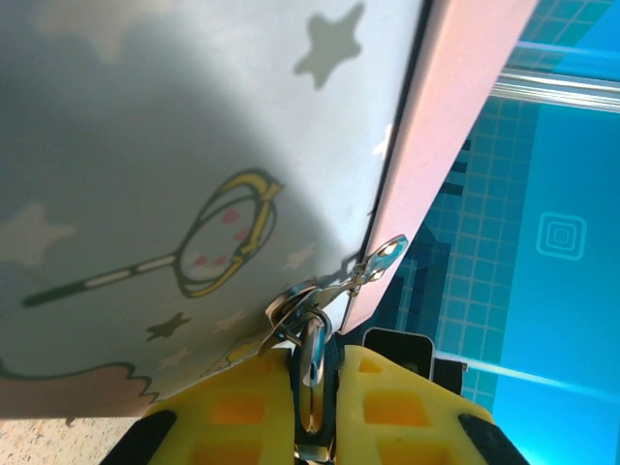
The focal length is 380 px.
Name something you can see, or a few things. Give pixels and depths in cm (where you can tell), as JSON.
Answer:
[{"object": "padlock", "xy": [311, 339], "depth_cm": 7.3}, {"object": "small metal clasp", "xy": [373, 263]}, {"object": "cartoon-printed tin", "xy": [144, 145]}]

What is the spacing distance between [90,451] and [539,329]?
65.8cm

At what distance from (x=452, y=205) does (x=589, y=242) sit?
234 millimetres

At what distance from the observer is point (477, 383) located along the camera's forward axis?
630mm

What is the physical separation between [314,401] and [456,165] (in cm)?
69.2

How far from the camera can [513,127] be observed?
26.93 inches

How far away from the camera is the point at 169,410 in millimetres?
64

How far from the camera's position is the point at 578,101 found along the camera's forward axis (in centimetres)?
66.0

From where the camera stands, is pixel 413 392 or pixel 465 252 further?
pixel 465 252

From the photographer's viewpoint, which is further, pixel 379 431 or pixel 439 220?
pixel 439 220

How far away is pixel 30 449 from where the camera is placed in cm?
17.7

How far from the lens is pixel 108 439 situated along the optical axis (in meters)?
0.241

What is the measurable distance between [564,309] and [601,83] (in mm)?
389

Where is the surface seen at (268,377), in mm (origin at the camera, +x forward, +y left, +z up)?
(76, 8, -29)

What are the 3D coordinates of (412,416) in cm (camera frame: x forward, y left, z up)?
(7.0, -1.9, -3.4)

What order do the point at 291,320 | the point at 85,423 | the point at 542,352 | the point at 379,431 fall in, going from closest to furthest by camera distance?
the point at 379,431 < the point at 291,320 < the point at 85,423 < the point at 542,352

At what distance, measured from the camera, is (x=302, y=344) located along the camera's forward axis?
74 millimetres

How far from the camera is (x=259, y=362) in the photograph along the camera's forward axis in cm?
8.1
